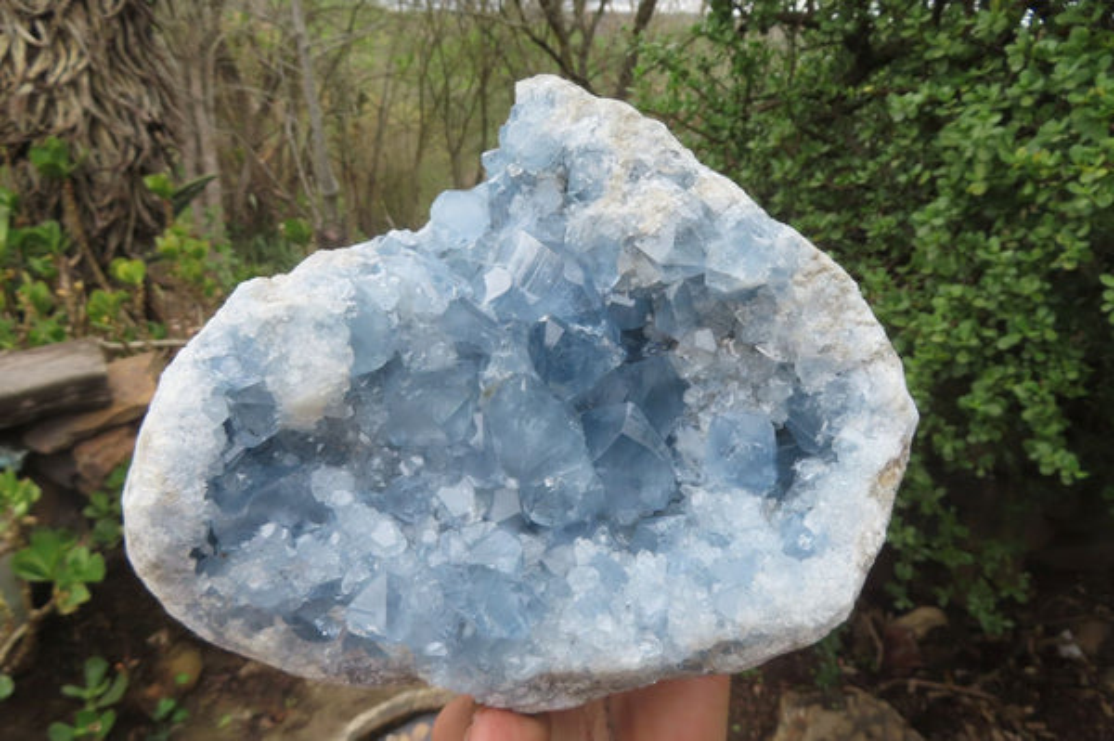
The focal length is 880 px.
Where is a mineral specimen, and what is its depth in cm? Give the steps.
Location: (531, 433)
Opposite edges: (125, 511), (893, 361)
Apparent span = sqrt((893 - 125)^2 + (511 - 361)^2) = 783 px
True span ≈ 20.0 cm
Distance = focal length * true span / apparent span = 880 * 20.0 / 783 = 22.5 cm
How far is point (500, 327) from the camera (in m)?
0.230
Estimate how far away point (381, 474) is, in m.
0.228
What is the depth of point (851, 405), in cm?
23.2
